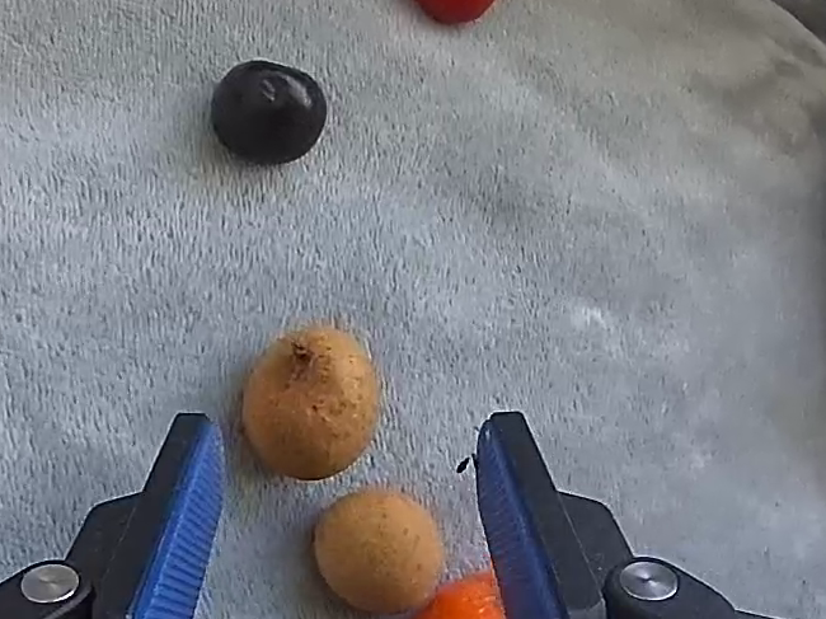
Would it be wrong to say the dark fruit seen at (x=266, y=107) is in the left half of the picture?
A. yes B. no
B

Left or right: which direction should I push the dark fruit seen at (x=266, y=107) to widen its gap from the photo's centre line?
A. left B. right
A

